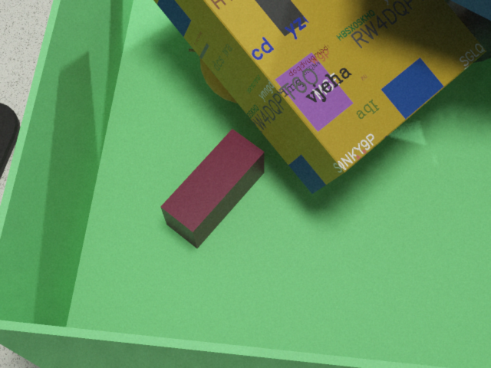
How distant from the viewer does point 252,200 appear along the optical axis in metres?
0.61

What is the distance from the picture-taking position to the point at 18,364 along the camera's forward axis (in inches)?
22.25

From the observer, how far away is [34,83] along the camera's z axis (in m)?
0.47

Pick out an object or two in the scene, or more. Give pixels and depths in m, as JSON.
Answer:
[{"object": "block", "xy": [214, 188], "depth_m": 0.572}]

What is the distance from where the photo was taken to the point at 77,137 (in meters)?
0.56

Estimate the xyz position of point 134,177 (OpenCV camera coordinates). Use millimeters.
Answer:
(-93, -5, 621)

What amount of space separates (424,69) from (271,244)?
18.1 centimetres

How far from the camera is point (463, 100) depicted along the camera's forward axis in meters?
0.64

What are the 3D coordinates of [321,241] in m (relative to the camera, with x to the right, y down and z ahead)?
(0.061, 0.046, 0.595)

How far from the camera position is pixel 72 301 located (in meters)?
0.58

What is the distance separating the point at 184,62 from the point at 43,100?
0.694 feet

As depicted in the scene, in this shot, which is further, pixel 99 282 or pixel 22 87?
pixel 22 87

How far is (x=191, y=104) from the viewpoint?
648mm

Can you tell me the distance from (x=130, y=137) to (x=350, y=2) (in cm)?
22.2

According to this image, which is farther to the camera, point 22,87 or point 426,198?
point 22,87

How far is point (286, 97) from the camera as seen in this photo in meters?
0.50

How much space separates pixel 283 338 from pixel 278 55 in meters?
0.21

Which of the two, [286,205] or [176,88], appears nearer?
[286,205]
